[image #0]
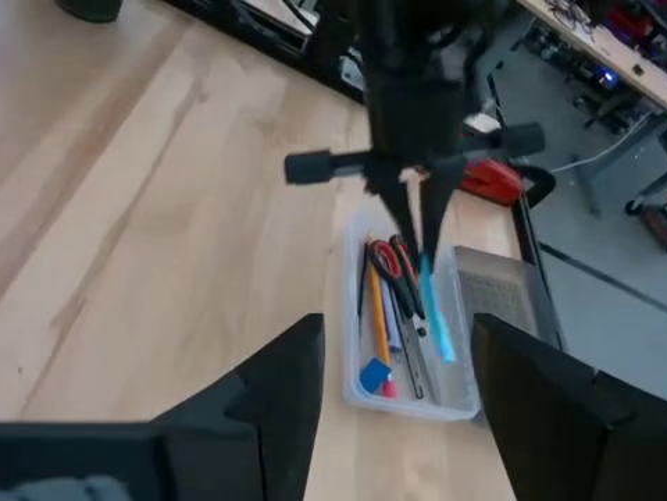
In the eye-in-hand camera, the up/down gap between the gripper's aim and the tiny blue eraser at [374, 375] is 184 mm down.
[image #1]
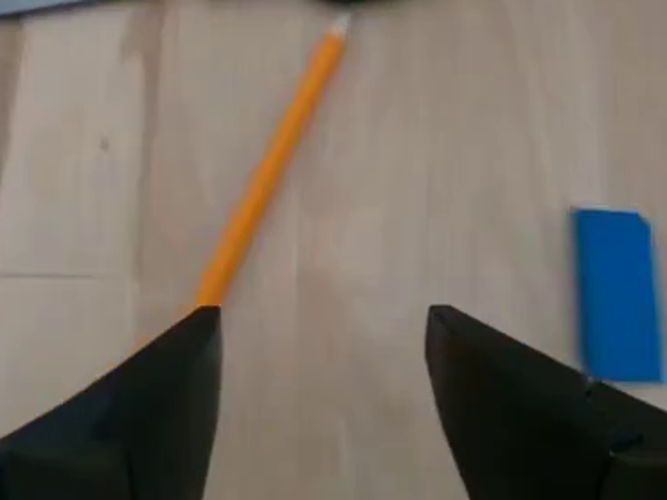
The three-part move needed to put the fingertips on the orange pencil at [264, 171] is 11 mm left, 10 mm up and 76 mm forward.
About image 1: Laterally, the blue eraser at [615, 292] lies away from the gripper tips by 87 mm right.
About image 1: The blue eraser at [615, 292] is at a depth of 163 mm.
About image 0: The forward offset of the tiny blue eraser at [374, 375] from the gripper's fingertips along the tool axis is 238 mm.
